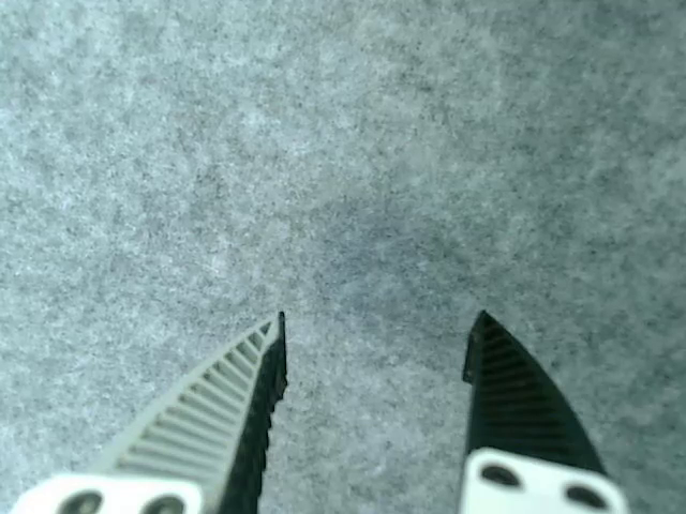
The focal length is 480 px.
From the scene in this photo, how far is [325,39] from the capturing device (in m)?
0.133

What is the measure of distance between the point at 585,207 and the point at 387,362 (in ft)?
0.238

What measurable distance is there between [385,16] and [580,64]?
5.5 cm

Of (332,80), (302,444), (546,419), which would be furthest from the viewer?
(302,444)

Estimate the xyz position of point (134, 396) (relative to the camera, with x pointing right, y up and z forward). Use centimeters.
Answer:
(-6.7, -4.5, 15.7)

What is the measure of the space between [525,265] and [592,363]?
0.037 meters

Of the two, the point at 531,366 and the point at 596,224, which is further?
the point at 596,224

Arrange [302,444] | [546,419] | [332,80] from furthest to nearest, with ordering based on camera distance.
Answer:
[302,444] → [332,80] → [546,419]

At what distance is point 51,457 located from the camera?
16.1 cm

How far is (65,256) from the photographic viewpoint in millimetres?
149

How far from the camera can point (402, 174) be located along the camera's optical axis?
0.137 meters

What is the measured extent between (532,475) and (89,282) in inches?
5.28

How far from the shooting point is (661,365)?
0.143m

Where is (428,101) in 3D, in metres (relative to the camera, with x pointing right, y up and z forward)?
(0.024, 0.043, 0.134)

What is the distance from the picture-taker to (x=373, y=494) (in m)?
0.158

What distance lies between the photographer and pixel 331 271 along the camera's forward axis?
143 mm

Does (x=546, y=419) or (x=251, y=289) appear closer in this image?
(x=546, y=419)

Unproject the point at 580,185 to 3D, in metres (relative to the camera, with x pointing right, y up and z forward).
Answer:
(0.067, 0.020, 0.136)

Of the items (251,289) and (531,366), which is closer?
(531,366)

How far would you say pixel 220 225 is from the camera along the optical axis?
0.143 metres

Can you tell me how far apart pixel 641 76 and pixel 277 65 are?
99mm

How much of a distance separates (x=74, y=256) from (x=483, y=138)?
127mm

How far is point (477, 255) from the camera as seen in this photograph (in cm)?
13.9
